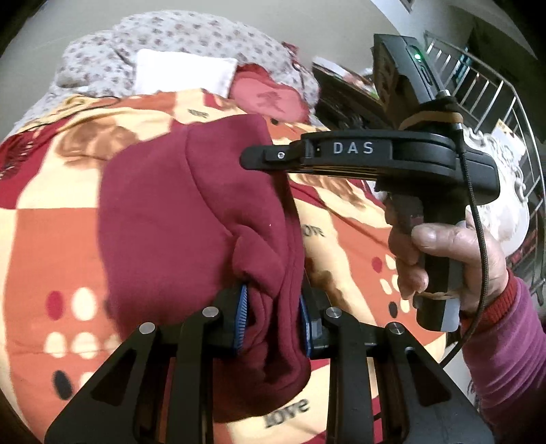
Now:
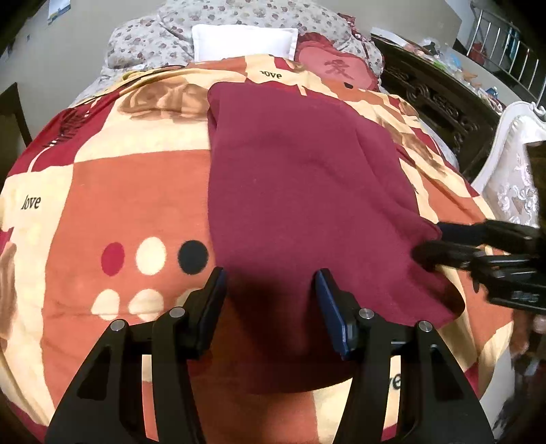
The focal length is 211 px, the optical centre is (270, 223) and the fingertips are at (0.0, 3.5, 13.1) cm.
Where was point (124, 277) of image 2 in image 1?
[65, 321]
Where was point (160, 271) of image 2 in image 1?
[92, 317]
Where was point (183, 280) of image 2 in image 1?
[110, 326]
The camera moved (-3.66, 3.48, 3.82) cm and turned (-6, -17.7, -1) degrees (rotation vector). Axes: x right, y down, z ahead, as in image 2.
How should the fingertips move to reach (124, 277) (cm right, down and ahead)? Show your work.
In image 1: (65, 321)
Lens distortion: too large to triangulate
Depth ≈ 14.9 cm
Right of the camera ≈ -12.9 cm
Down from the camera ≈ 4.7 cm
Offset = (right, down, depth) − fingertips = (-12.9, 4.7, 14.9) − (0.0, 3.5, 13.1) = (-12.9, 1.2, 1.8) cm
Between the fingers? no
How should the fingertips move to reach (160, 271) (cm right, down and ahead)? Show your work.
In image 1: (92, 317)
Lens distortion: too large to triangulate
Depth ≈ 16.0 cm
Right of the camera ≈ -9.4 cm
Down from the camera ≈ 4.1 cm
Offset = (right, down, depth) − fingertips = (-9.4, 4.1, 16.0) − (0.0, 3.5, 13.1) = (-9.4, 0.6, 2.9) cm
Between the fingers? no
